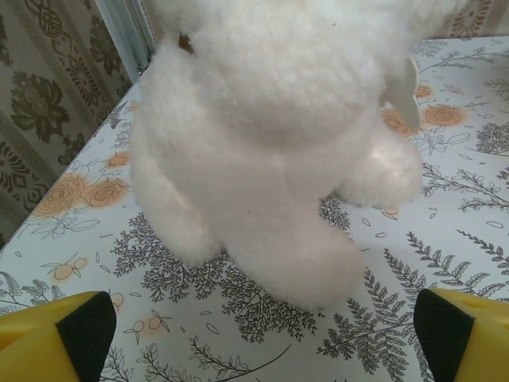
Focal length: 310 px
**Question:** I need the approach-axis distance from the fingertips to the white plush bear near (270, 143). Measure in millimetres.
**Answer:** ~32 millimetres

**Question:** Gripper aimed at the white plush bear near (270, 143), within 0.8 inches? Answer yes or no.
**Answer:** no

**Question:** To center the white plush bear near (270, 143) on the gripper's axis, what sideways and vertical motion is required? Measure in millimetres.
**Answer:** 3 millimetres to the right and 41 millimetres up

